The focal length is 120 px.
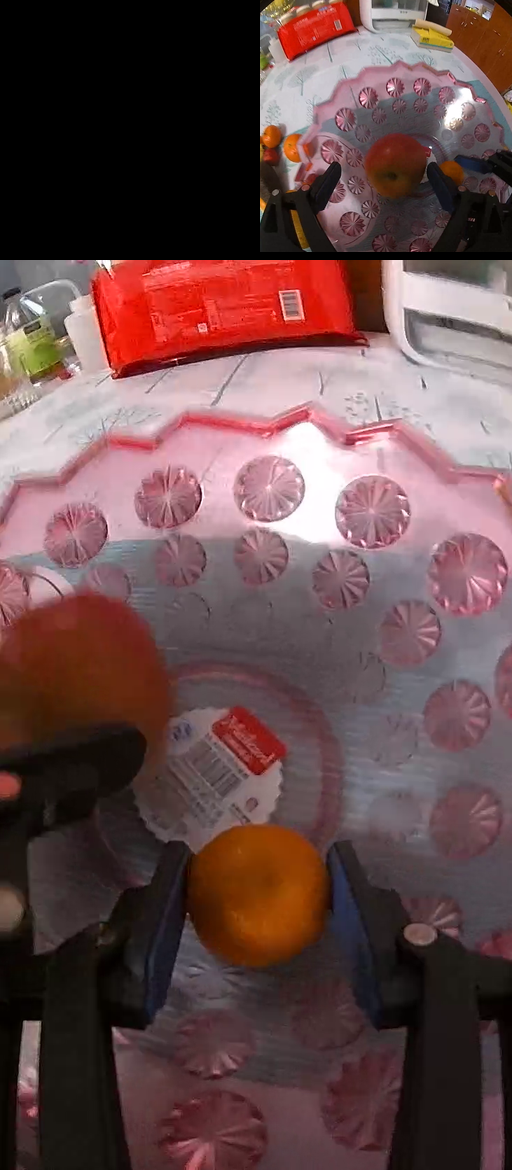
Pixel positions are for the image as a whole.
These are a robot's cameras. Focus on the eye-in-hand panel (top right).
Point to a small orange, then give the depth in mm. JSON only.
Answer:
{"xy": [452, 171], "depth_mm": 125}

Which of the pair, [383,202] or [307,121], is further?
[307,121]

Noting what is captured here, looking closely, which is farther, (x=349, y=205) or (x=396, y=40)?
(x=396, y=40)

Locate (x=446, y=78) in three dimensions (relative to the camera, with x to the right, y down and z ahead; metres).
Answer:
(0.093, -0.075, 0.156)

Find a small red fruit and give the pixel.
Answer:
(270, 156)

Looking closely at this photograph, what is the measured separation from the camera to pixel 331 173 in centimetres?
8.6

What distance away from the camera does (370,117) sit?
0.161 m

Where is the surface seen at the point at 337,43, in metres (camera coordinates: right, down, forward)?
(-0.168, -0.296, 0.323)

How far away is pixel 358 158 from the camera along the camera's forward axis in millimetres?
143

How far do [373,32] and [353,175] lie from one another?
487mm

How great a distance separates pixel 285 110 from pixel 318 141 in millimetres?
177

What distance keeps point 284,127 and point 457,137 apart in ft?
1.054

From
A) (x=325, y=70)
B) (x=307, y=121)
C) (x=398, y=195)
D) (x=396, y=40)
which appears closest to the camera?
(x=398, y=195)

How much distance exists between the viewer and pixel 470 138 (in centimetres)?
15.3

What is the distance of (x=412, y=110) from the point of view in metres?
0.178

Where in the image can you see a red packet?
[315,29]

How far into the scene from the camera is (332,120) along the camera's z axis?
12.8cm

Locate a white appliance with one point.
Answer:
[393, 15]

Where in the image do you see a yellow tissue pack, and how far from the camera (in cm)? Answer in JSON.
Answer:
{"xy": [433, 39], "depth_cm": 28.6}

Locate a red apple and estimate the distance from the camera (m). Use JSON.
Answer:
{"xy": [395, 164], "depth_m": 0.096}

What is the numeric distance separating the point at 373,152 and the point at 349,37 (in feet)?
1.518

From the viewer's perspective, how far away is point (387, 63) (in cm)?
26.3

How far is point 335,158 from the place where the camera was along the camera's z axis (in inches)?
4.81
